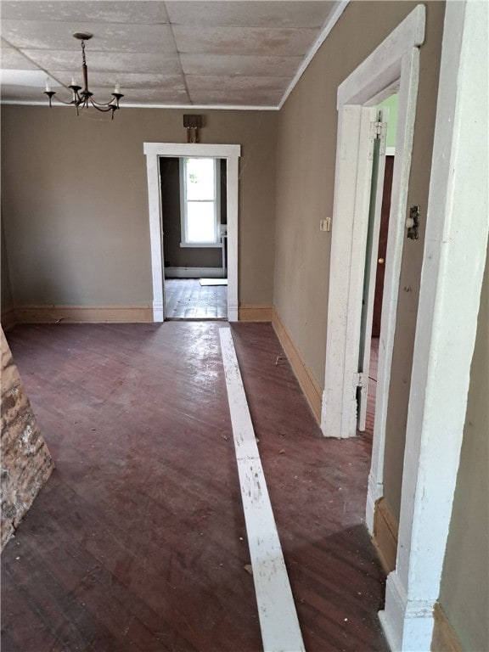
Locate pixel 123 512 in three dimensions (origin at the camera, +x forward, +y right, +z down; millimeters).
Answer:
(2389, -650, 1001)

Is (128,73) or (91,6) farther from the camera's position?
(128,73)

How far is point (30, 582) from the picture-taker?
1938mm

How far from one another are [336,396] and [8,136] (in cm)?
525

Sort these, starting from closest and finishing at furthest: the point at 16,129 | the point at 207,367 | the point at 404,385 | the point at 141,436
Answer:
1. the point at 404,385
2. the point at 141,436
3. the point at 207,367
4. the point at 16,129

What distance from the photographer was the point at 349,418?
3.14m

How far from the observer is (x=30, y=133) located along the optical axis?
5602mm

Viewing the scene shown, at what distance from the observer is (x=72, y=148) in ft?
18.7

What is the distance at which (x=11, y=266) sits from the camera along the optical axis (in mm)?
5949

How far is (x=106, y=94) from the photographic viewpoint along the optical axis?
201 inches

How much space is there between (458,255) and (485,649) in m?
1.16

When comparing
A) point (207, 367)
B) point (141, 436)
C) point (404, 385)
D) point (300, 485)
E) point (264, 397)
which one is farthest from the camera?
point (207, 367)

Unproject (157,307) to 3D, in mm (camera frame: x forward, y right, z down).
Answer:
(6188, -1211, -254)

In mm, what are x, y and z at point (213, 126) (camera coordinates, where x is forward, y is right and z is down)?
(5730, -399, -2577)

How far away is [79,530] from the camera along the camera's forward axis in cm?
226

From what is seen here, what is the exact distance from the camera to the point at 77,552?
6.92ft

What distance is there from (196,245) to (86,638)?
8769 millimetres

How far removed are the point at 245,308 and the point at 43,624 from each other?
15.9 feet

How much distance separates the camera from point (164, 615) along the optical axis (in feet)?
5.87

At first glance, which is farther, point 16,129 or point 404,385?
point 16,129

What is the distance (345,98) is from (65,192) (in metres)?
4.37

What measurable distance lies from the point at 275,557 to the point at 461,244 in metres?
1.60
